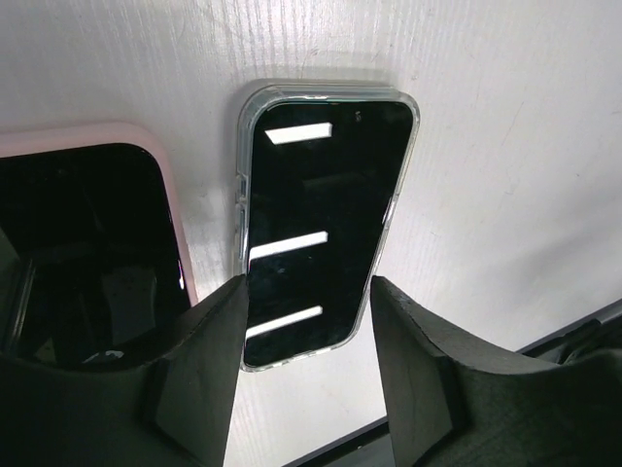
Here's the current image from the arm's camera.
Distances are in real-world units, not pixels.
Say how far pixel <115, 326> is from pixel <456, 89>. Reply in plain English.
Approximately 18.1 centimetres.
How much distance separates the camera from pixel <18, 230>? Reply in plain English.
Maybe 11.8 centimetres.
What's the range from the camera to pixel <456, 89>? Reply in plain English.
Looks like 17.4 centimetres.
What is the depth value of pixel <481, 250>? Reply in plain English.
Depth: 26.4 centimetres.
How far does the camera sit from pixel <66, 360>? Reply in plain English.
Roughly 15.3 centimetres.
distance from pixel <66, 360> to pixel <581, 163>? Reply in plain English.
31.9 centimetres or so.
